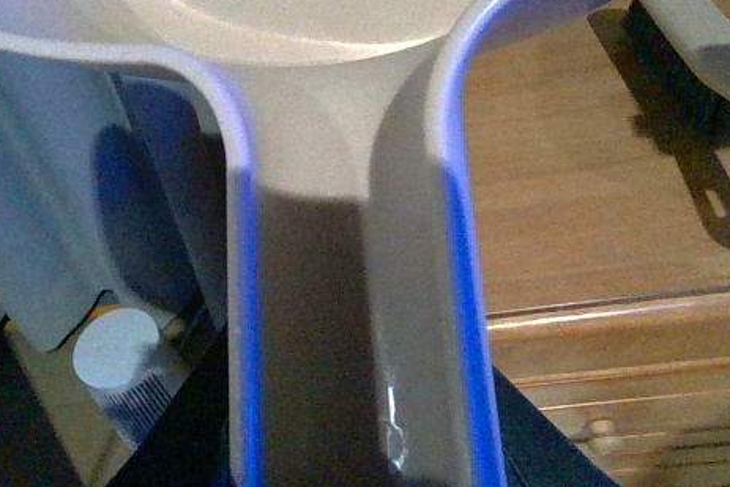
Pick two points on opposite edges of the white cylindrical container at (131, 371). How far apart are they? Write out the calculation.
True span: about 10.6 cm
Edge pixels: (95, 398), (170, 345)
Span in pixels = sqrt((170 - 95)^2 + (398 - 345)^2) = 92 px
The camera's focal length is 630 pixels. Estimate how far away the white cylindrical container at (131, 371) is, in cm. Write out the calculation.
Depth = focal length * true span / span in pixels = 630 * 10.6 / 92 = 72.6 cm
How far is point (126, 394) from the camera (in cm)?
74.3
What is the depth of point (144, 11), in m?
0.18
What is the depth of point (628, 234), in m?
0.38
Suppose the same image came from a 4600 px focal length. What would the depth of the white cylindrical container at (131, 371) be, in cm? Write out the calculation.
Depth = focal length * true span / span in pixels = 4600 * 10.6 / 92 = 530.0 cm
